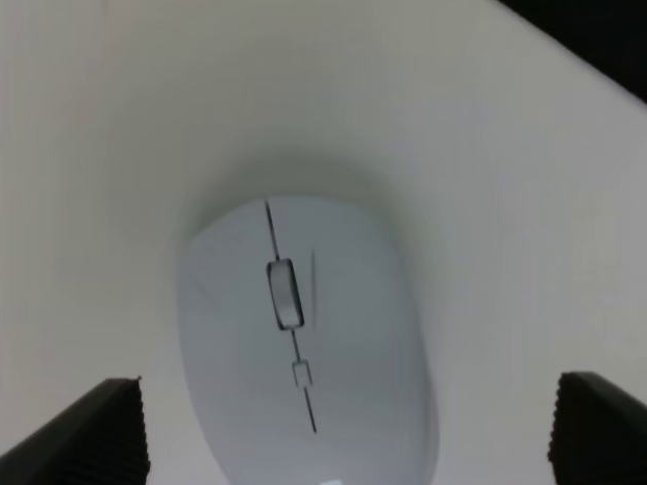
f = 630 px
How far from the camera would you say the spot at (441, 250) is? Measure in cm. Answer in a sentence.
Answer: The z-distance from the camera to the spot at (441, 250) is 16.4 cm.
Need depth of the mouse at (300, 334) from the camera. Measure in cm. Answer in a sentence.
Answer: Seen from the camera, the mouse at (300, 334) lies at a depth of 16.0 cm.
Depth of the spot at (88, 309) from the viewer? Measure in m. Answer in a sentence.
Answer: From where the picture was taken, the spot at (88, 309) is about 0.167 m away.
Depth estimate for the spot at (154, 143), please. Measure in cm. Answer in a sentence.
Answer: In this image, the depth of the spot at (154, 143) is roughly 15.5 cm.
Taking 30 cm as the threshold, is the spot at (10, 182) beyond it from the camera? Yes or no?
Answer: No
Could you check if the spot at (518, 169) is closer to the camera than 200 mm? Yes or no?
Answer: Yes
